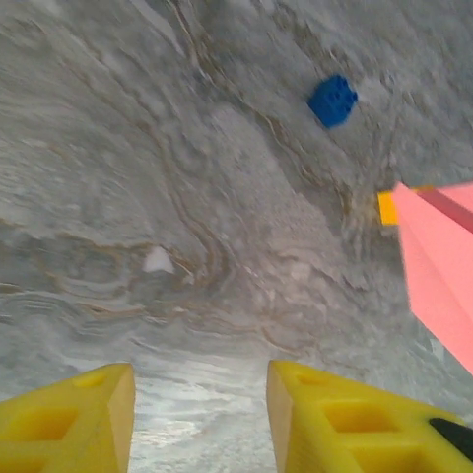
<question>Estimate how far from the lens the blue block seen at <332, 100> is. Answer in mm.</question>
<answer>326 millimeters</answer>
<question>How should I move, left or right, to get my gripper in line with the blue block seen at <332, 100>?</question>
<answer>right</answer>
<question>How far above or below the gripper's pointing line is the blue block seen at <332, 100> in the wrist camera image? Answer in mm.</question>
<answer>up 36 millimeters</answer>
